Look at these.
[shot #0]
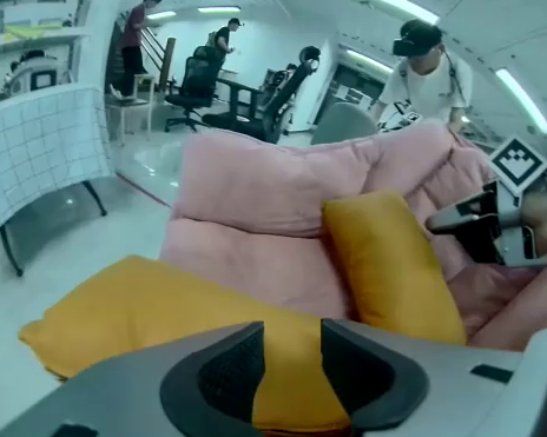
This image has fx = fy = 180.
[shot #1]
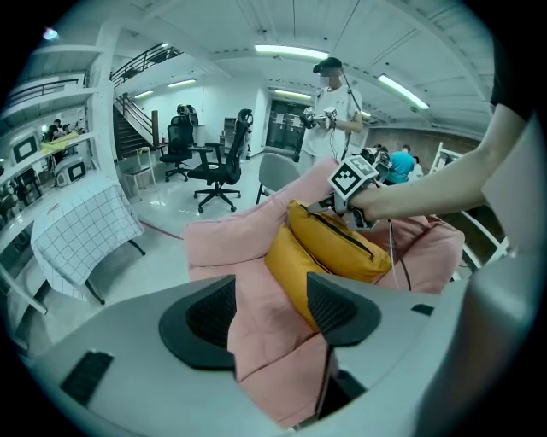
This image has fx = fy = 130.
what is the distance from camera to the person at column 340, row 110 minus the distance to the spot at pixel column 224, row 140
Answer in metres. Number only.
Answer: -2.807
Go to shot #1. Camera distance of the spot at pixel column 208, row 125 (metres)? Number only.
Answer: 3.506
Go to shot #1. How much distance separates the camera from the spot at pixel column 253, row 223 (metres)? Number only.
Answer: 0.473
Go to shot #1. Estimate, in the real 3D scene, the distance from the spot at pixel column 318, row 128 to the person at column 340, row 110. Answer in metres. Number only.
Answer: 0.248
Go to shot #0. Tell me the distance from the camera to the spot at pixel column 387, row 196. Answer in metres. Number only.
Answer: 0.300
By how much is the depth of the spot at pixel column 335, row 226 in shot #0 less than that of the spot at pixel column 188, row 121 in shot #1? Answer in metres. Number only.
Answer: 1.572
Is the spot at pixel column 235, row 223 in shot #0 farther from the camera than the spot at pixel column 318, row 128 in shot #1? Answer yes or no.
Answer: no
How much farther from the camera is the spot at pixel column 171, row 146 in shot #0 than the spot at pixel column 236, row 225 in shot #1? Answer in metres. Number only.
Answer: 1.227
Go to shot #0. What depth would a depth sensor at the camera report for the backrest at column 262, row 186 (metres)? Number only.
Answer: 0.318
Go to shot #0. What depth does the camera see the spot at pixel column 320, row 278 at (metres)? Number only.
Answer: 0.339
